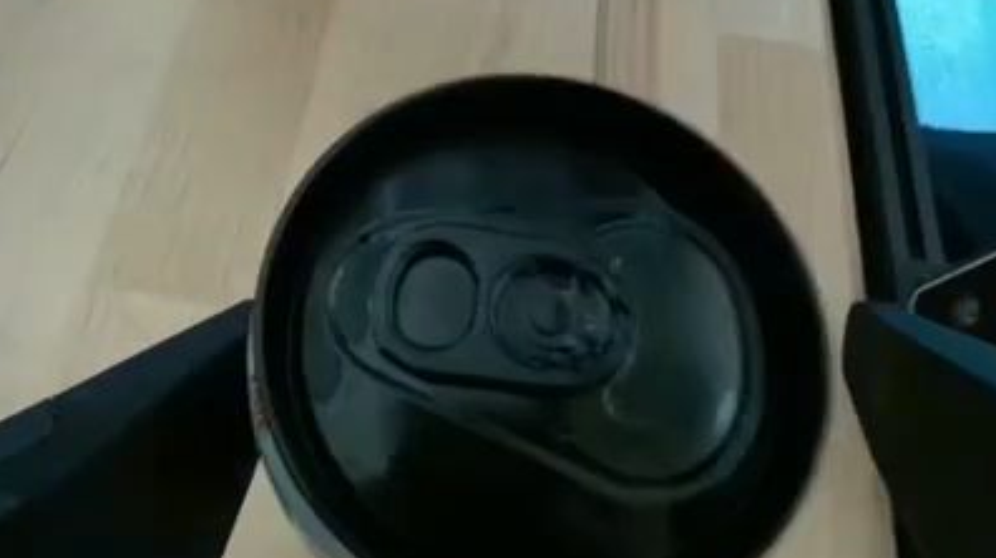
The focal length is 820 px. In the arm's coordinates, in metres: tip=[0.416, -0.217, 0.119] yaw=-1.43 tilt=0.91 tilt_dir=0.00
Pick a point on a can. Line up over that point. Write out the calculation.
Can: at (536, 388)
Where the gripper would land: (558, 334)
Error right in the picture ≈ -0.011 m
Error up in the picture ≈ -0.018 m
Picture right, in the arm's axes = (cos(yaw), sin(yaw)) = (cos(-1.43), sin(-1.43)) = (0.140, -0.990)
Picture up, in the arm's axes = (-sin(yaw), cos(yaw)) = (0.990, 0.140)
Move = error right * picture right + error up * picture up = -0.011 * (0.140, -0.990) + (-0.018) * (0.990, 0.140) = (-0.019, 0.008) m
Target = tip + move = (0.416, -0.217) + (-0.019, 0.008) = (0.397, -0.209) m
Length of the move = sqrt((-0.019)^2 + 0.008^2) = 0.021 m
Already lined up (within 0.02 m)? 0.021 >= 0.02, so no
